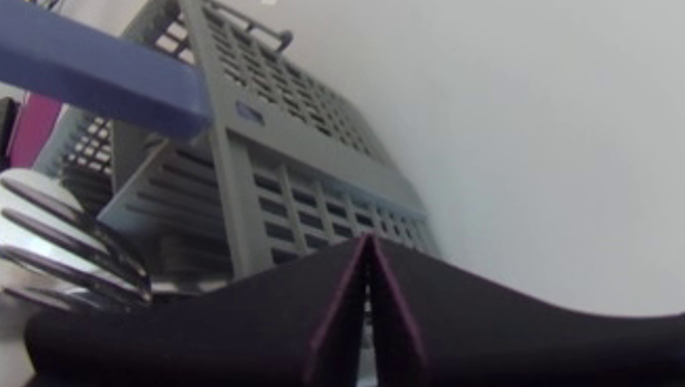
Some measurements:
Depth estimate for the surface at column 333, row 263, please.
8.4 centimetres, roughly.
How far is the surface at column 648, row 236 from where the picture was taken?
The surface at column 648, row 236 sits about 14.6 centimetres away.
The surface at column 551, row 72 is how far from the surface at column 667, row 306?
Looks like 10.7 centimetres.
